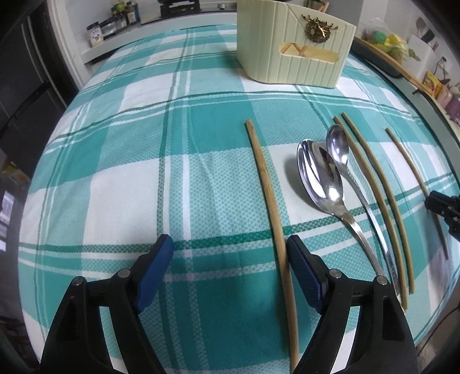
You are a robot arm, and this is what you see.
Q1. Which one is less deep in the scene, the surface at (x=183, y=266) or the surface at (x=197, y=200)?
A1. the surface at (x=183, y=266)

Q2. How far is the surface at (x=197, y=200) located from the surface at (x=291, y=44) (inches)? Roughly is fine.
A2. Looks like 9 in.

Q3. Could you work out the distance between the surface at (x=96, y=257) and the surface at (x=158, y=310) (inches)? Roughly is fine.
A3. I get 3 in.

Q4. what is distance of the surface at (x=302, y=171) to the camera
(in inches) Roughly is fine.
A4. It's roughly 5 in from the lens.

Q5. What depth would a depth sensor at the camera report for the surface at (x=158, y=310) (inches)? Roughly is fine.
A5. 4 in, roughly.

